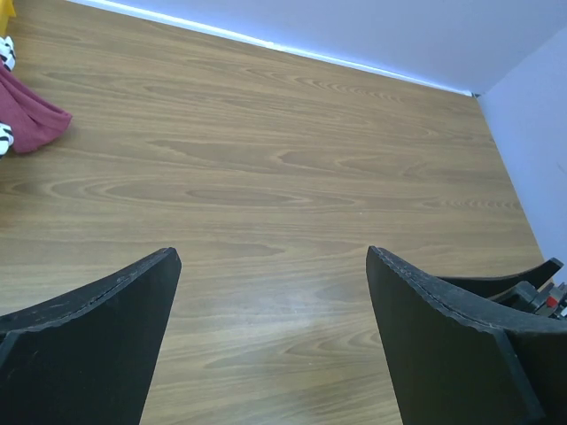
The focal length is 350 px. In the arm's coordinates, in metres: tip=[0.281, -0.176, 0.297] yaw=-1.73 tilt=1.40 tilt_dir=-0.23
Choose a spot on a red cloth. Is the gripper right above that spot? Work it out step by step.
Red cloth: pixel (36, 121)
Spot straight below the gripper: (183, 347)
Error right in the picture ≈ -0.196 m
Error up in the picture ≈ 0.219 m
Picture right, in the arm's axes = (cos(yaw), sin(yaw)) = (cos(-1.73), sin(-1.73)) = (-0.159, -0.987)
Picture up, in the arm's axes = (-sin(yaw), cos(yaw)) = (0.987, -0.159)
Move = error right × picture right + error up × picture up = -0.196 × (-0.159, -0.987) + 0.219 × (0.987, -0.159) = (0.247, 0.159) m
Target = tip + move = (0.281, -0.176) + (0.247, 0.159) = (0.528, -0.017) m
Distance to move = √(0.247² + 0.159²) = 0.294 m
Lined up (within 0.02 m)? 0.294 ≥ 0.02, so no
